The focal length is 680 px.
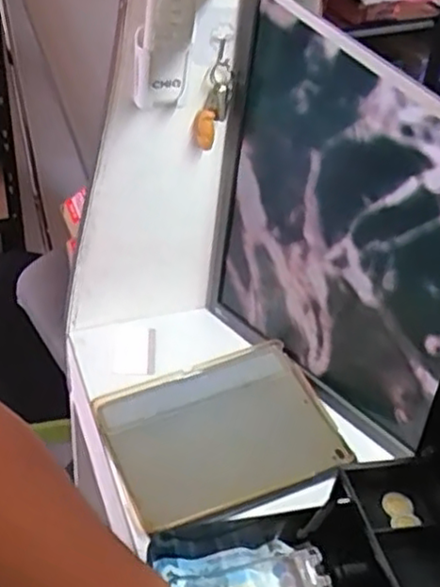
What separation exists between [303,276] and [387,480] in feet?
0.784

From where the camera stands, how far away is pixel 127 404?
75.1 cm

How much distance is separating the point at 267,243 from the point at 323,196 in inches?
3.18

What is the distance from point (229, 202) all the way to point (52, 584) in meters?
0.495

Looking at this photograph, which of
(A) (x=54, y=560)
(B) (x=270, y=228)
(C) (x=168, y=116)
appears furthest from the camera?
(B) (x=270, y=228)

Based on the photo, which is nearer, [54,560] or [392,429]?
[54,560]

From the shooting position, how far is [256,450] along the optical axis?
731 millimetres

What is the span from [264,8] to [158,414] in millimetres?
429

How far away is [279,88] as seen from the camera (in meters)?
0.680

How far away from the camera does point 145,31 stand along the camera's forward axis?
603 millimetres

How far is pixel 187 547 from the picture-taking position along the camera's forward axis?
63.1 centimetres

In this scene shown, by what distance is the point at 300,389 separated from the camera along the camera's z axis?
31.38 inches

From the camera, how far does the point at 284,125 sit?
0.686 meters

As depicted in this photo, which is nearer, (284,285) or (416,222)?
(416,222)

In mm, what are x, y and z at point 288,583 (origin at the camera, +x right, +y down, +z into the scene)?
(61, 261, 624)

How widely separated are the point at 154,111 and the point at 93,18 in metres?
0.762

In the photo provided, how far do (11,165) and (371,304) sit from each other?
96.4 cm

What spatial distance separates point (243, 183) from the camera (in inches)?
29.53

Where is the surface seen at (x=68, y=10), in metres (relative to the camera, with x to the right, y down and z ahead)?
(-0.309, -0.575, 1.356)

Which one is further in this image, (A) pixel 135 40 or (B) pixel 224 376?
(B) pixel 224 376

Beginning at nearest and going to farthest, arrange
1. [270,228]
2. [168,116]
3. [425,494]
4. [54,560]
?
[54,560] < [425,494] < [168,116] < [270,228]

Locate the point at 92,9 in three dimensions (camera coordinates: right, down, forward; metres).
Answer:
(-0.248, -0.553, 1.302)

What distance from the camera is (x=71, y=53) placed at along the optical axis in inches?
56.05
